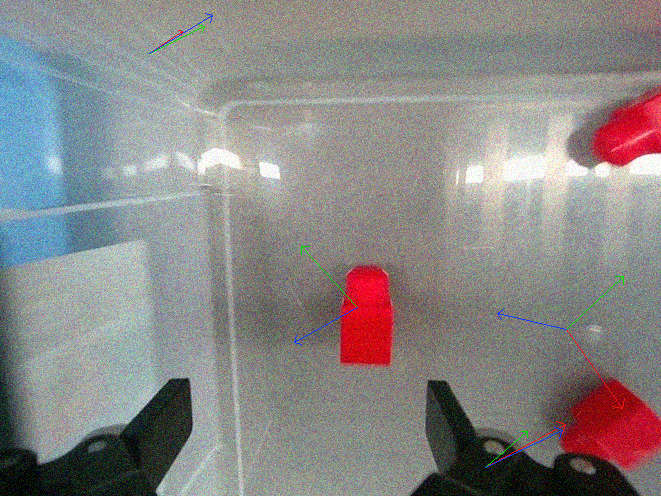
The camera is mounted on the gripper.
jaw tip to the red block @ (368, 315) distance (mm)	79
